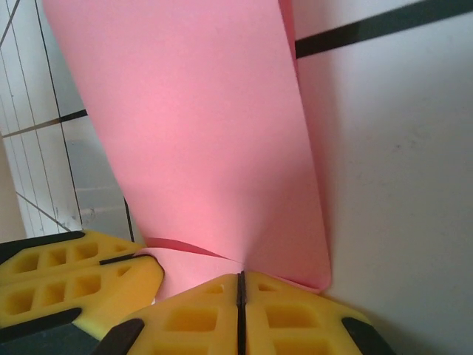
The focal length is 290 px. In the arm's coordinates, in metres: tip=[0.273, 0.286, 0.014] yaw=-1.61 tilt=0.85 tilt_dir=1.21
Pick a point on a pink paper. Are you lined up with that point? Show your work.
Pink paper: pixel (186, 83)
Where the gripper would land, going straight down: (250, 283)
Gap right in the image ~ -0.017 m
Gap up in the image ~ 0.063 m
Image right, in the arm's axes = (cos(yaw), sin(yaw)) = (cos(-1.61), sin(-1.61)) = (-0.039, -0.999)
Image up, in the arm's axes = (-sin(yaw), cos(yaw)) = (0.999, -0.039)
Move = gap right * image right + gap up * image up = -0.017 * (-0.039, -0.999) + 0.063 * (0.999, -0.039) = (0.064, 0.015) m
Goal = tip + move = (0.273, 0.286) + (0.064, 0.015) = (0.337, 0.301) m
Length of the move = sqrt(0.064**2 + 0.015**2) = 0.066 m
Lined up (within 0.02 m)? 0.066 >= 0.02, so no
